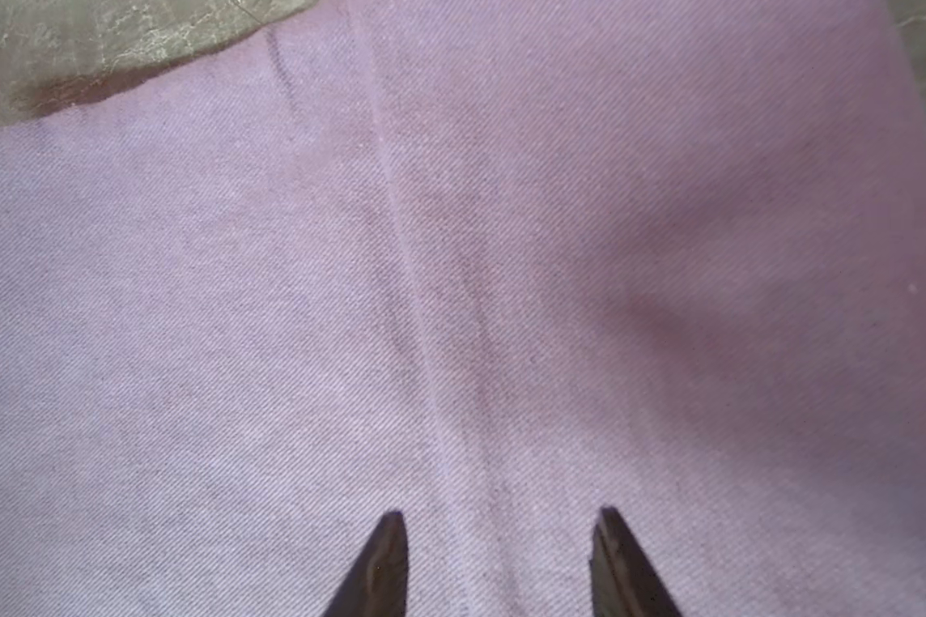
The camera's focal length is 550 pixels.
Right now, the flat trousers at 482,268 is 6.8 cm from the gripper tips.
